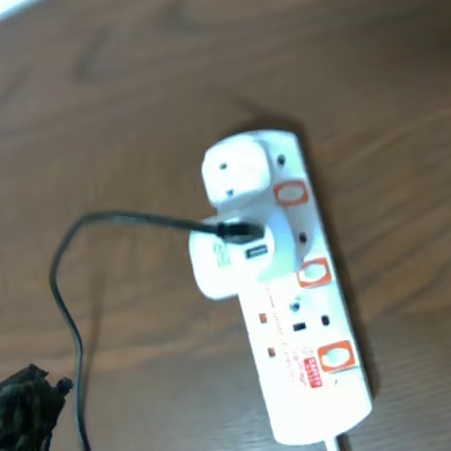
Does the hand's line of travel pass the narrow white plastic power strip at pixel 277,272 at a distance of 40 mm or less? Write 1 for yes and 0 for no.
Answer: 0
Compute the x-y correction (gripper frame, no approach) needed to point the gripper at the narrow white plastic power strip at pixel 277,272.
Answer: 0.5 in to the right; 2.3 in down.
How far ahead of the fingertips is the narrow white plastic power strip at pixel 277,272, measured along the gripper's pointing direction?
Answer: About 6.0 in.
